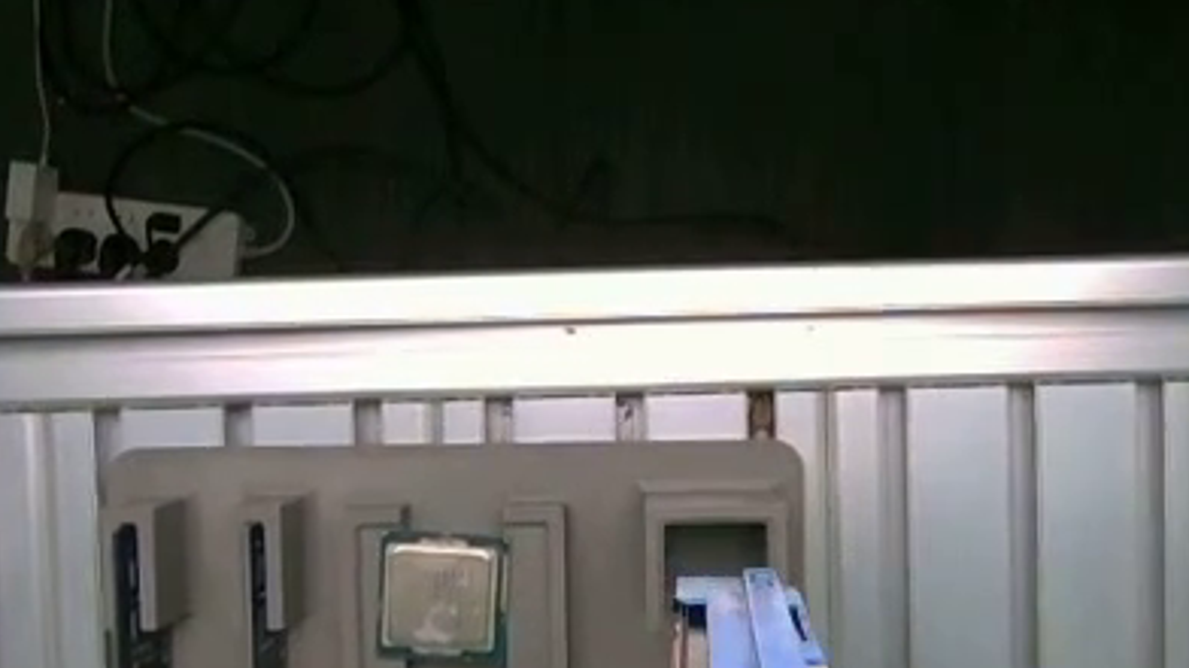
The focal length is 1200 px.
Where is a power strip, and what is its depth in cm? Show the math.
Location: (104, 250)
Opposite edges: (6, 212), (237, 264)
Size in the image = sqrt((237 - 6)**2 + (264 - 212)**2) = 237 px
Actual size ~ 23.1 cm
Distance from the camera = focal length * actual size / size in the image = 1200 * 23.1 / 237 = 117.0 cm
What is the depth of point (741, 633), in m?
0.211
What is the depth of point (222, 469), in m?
0.357
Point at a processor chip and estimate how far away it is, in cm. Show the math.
Location: (441, 578)
Opposite edges: (441, 535), (441, 657)
Size in the image = 657 - 535 = 122 px
Actual size ~ 3.5 cm
Distance from the camera = focal length * actual size / size in the image = 1200 * 3.5 / 122 = 34.4 cm
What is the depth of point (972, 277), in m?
0.366
